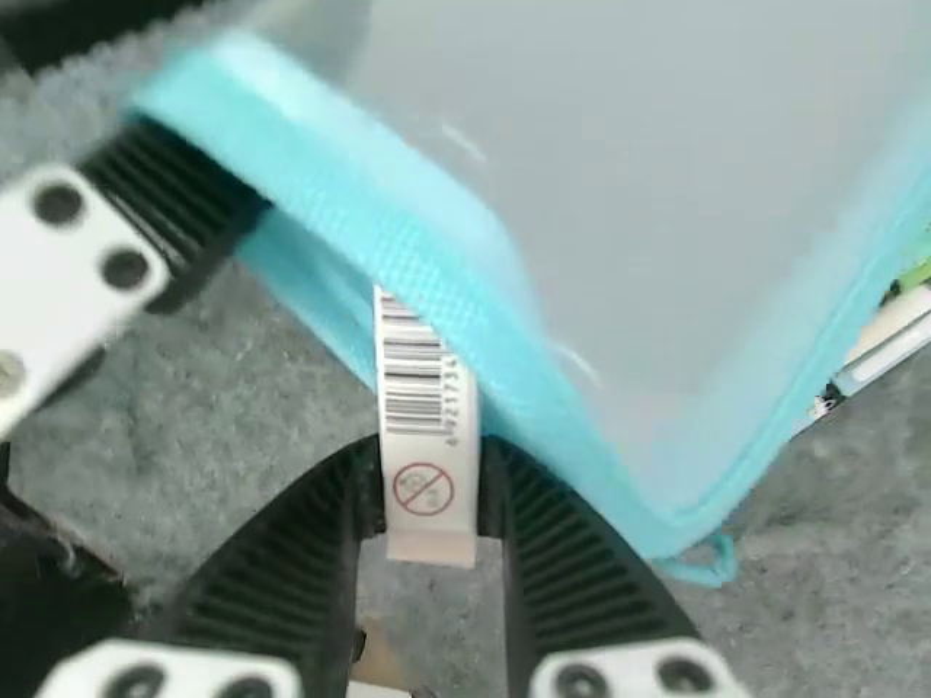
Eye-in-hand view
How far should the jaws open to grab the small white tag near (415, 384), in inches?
0.7 inches
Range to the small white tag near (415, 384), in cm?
11.5 centimetres
